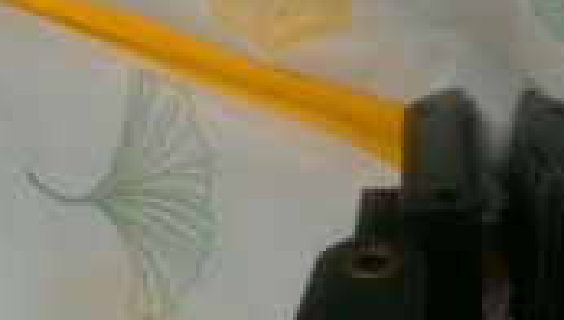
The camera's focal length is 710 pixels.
which farther pixel 484,122 vs pixel 158,210 = pixel 158,210
distance the zipper located at 132,34 to pixel 317,102 (centimeters) = 6
range to the zipper located at 132,34 (centimeters) = 19
